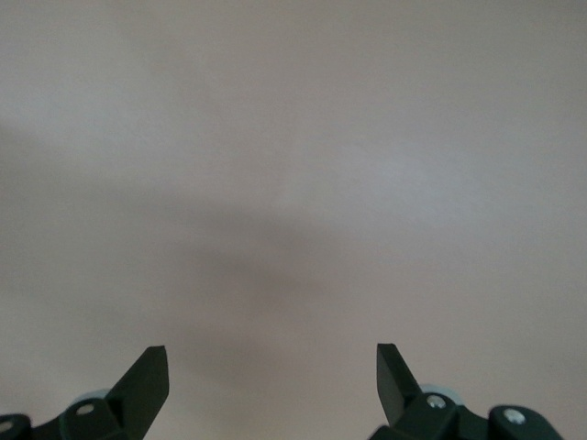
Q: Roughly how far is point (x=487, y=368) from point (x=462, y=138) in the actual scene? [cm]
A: I'd say 33.5 centimetres.
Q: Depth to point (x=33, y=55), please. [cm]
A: The camera is 59.9 centimetres from point (x=33, y=55).
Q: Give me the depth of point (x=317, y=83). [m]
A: Looks like 0.526 metres.
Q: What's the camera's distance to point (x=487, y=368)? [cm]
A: That's 51.3 centimetres.
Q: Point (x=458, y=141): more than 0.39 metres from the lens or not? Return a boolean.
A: True
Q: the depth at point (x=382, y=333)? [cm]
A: I'd say 53.4 centimetres.
